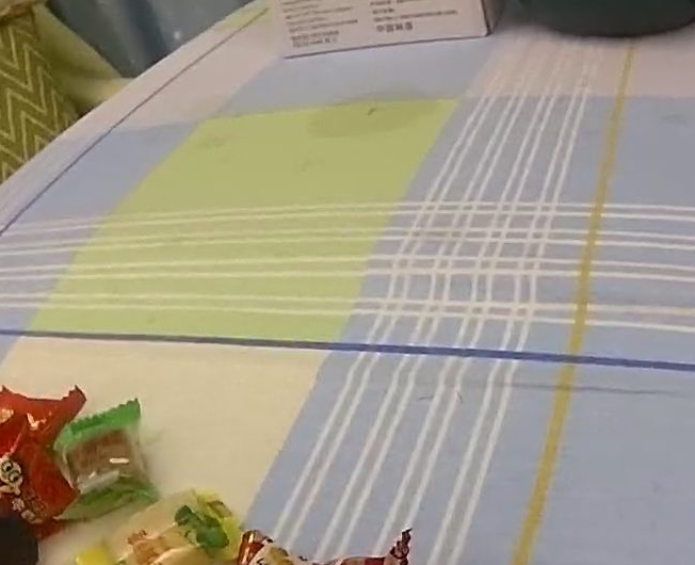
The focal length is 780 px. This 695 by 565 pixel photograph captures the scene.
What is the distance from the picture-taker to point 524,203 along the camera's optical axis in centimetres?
29.6

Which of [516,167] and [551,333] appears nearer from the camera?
[551,333]

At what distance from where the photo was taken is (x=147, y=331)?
296mm

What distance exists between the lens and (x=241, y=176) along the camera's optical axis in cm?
37.8

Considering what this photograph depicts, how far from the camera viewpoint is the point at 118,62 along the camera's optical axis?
4.432ft

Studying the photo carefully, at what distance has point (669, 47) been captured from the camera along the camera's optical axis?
0.387 m

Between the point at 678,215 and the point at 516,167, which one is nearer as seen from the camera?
the point at 678,215

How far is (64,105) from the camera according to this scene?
1144 millimetres

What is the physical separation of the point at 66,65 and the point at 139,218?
3.172 feet

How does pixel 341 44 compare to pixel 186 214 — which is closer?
pixel 186 214

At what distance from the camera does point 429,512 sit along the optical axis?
0.196 m

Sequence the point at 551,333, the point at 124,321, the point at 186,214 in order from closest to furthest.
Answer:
the point at 551,333
the point at 124,321
the point at 186,214

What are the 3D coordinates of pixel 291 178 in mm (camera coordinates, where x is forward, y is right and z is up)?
(362, -25, 47)

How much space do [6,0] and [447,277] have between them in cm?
106.4

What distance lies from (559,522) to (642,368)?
2.24 inches

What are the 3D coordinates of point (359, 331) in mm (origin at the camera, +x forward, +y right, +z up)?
(261, 4, -16)

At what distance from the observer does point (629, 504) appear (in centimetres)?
18.0

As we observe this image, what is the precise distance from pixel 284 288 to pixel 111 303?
0.259ft

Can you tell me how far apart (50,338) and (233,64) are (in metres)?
0.274

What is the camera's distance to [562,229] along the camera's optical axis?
0.904ft

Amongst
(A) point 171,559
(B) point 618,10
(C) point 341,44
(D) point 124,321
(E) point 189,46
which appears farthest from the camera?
(E) point 189,46

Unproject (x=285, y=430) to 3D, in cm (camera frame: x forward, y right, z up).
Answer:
(23.4, -1.9, -4.3)

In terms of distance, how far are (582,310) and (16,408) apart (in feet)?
0.617
